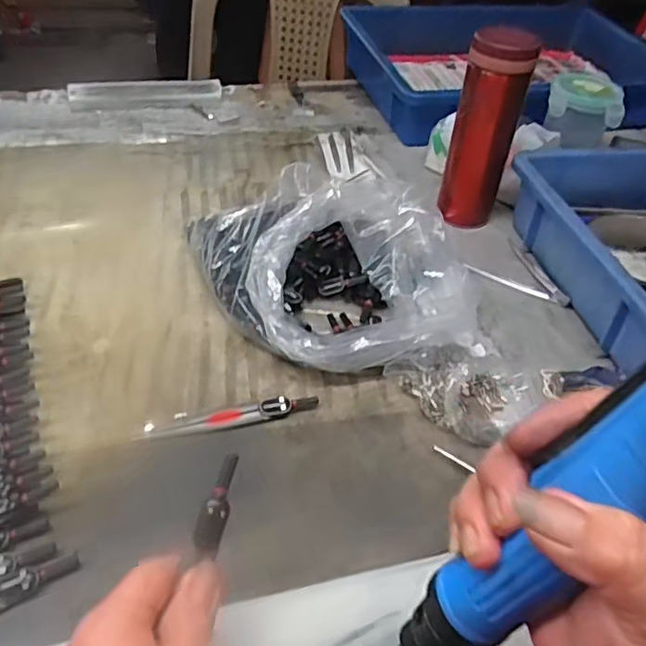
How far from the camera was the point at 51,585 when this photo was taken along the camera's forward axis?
0.34m

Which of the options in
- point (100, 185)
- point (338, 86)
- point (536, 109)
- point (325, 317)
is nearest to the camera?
point (325, 317)

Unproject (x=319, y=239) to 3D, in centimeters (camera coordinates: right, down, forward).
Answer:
(-0.3, -8.0, 58.3)

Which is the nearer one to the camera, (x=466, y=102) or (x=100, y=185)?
(x=466, y=102)

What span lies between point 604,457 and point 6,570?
0.32 m

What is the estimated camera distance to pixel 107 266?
556 mm

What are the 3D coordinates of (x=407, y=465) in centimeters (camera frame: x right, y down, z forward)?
(5.8, 9.8, 41.4)

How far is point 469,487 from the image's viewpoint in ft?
0.73

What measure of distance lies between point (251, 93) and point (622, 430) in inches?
30.54

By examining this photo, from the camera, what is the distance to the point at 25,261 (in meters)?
0.56

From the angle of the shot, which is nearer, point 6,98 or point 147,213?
point 147,213

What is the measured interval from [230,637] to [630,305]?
368 millimetres

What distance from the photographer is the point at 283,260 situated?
1.561ft

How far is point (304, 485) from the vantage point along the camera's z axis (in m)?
0.41

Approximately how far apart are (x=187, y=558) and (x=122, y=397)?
7.87 inches

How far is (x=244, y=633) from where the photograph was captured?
32.2 centimetres

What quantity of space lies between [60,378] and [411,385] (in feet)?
0.87

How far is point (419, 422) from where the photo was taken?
44.4 cm

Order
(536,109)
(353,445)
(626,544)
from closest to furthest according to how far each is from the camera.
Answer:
(626,544) → (353,445) → (536,109)

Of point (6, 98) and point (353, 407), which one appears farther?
point (6, 98)

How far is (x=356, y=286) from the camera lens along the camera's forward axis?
536 mm

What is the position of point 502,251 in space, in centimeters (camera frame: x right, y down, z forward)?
(18.6, -7.5, 62.6)

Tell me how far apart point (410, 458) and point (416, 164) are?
0.44 metres
